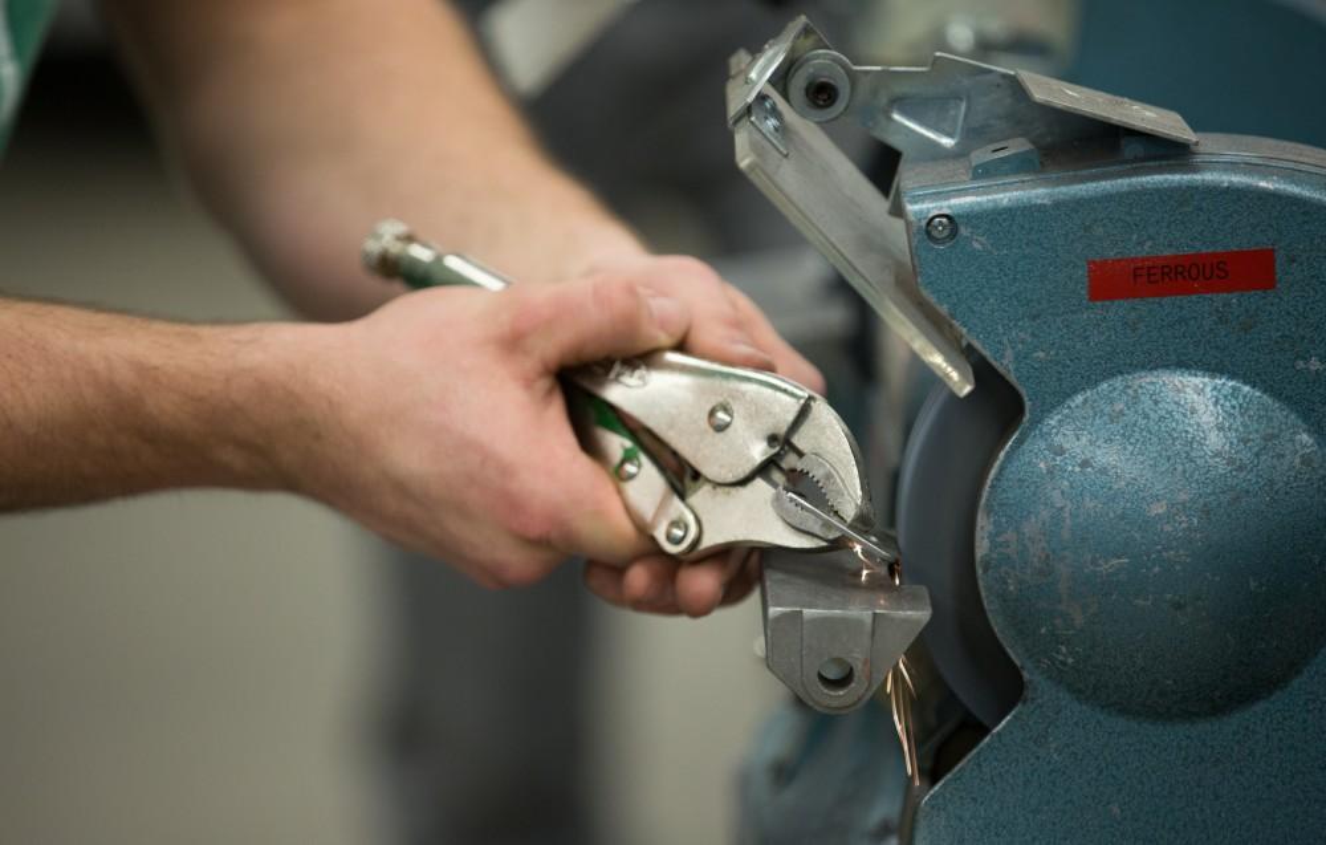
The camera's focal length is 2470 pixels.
how wide would u say the locking pliers is
In centimetres, please. Digits only.
6.3
How wide must the gripper open to fit around the metal workpiece? In centimetres, please. Digits only.
5.0
Would a ruler show the grinding wheel as wider than 5.9 cm?
No
